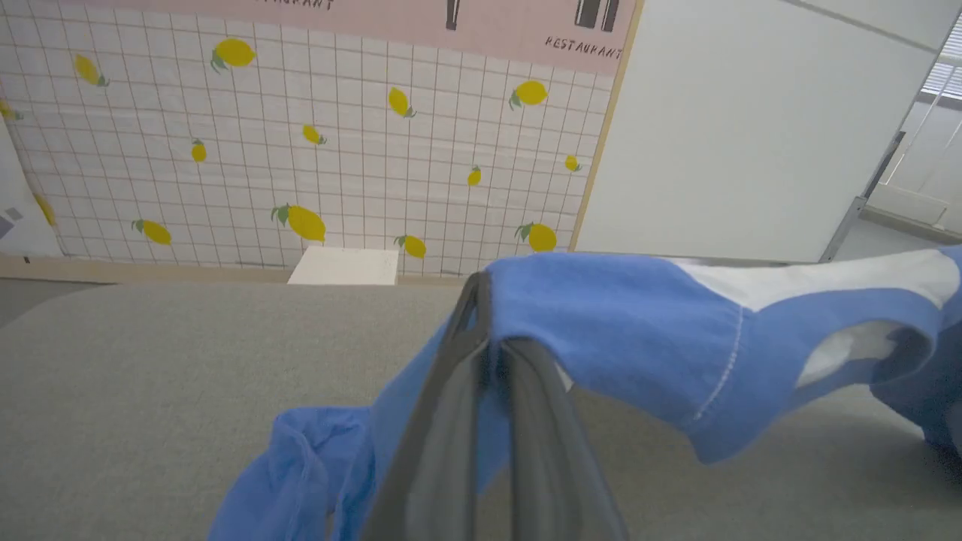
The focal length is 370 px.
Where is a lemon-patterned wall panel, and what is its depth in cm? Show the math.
Location: (301, 150)
Edges: (284, 267), (307, 30)
Apparent size = √((307 - 284)² + (267 - 30)²) = 238 px
Real size ≈ 53.5 cm
Depth = focal length · real size / apparent size = 370 · 53.5 / 238 = 83.2 cm
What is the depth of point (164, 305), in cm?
35.9
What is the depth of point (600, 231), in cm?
119.5
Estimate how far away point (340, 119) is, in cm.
76.6
